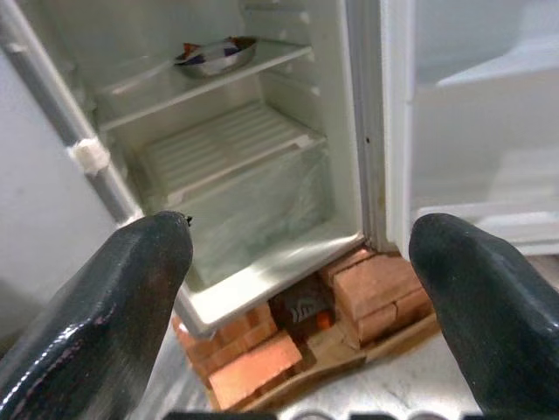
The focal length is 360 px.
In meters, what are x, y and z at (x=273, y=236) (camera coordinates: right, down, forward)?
(-0.025, 0.064, 0.816)

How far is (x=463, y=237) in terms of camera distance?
79 mm

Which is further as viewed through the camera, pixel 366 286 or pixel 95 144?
pixel 366 286

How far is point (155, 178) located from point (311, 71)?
36.6cm

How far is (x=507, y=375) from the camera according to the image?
0.07m

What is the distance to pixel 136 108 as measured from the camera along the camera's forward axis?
54.2 cm

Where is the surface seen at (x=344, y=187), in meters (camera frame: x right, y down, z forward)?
(0.132, -0.046, 0.786)

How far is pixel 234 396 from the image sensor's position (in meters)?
0.76

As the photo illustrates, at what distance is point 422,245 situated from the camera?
0.310 ft

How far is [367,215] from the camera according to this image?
780 millimetres

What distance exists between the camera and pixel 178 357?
3.025 ft

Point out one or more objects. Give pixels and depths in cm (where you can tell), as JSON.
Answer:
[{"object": "clear crisper drawer", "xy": [262, 206]}, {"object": "slatted shelf", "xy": [218, 149], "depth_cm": 74.1}]

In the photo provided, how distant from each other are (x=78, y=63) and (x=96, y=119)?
23.7 cm

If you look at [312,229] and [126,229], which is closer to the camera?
[126,229]

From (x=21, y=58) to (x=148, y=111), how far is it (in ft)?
0.63

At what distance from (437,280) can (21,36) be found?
0.45 m

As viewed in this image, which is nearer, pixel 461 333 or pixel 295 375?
pixel 461 333

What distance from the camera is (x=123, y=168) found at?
1.875ft
